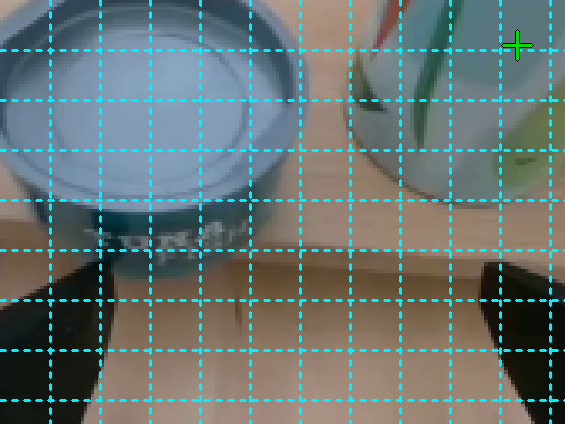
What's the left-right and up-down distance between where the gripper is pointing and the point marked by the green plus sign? Translate 1.5 inches to the right and 1.9 inches up.
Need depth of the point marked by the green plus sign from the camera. Close to 3.8 inches.
